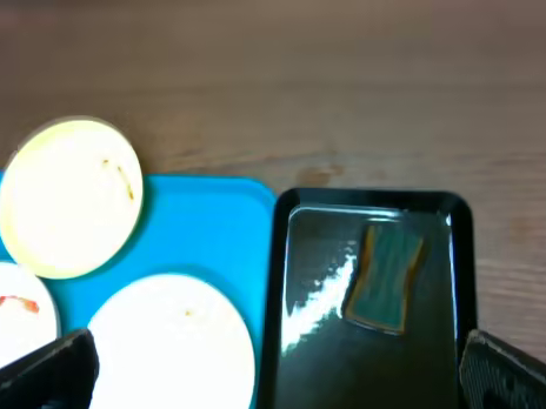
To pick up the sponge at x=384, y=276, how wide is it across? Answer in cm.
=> That'd be about 5.3 cm.
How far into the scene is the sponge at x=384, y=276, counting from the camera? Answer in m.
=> It's 0.370 m away.
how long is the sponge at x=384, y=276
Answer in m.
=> I'd say 0.111 m.
